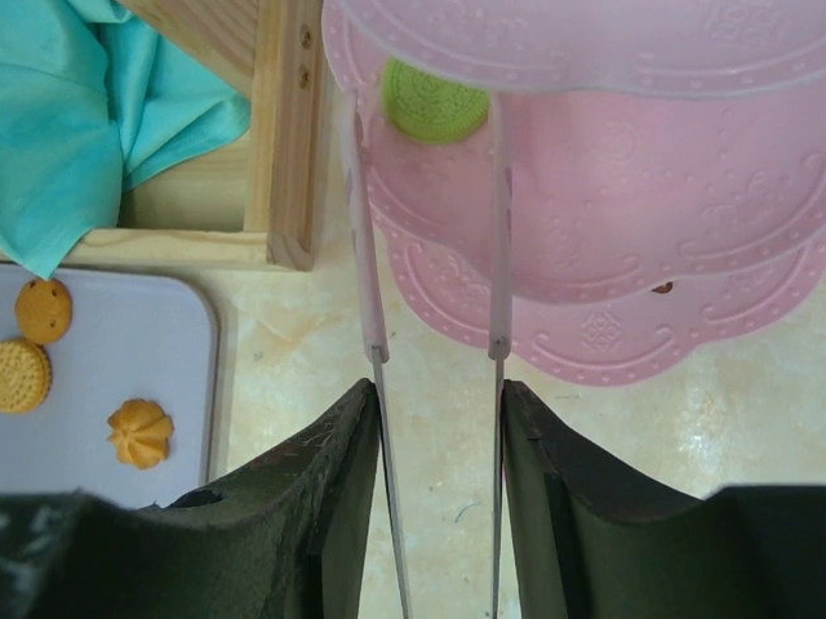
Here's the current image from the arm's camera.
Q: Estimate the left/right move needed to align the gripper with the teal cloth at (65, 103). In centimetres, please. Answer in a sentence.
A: For the fingers to line up with the teal cloth, the hand should shift 21.4 centimeters to the left.
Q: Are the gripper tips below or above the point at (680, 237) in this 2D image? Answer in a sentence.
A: The gripper tips appear below the point at (680, 237) in the 2D image.
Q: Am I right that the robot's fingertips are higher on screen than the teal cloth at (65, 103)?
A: No.
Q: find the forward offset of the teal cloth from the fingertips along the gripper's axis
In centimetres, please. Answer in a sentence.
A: Projected onto the approach axis, the distance from the fingertips to the teal cloth comes to 20.7 centimeters.
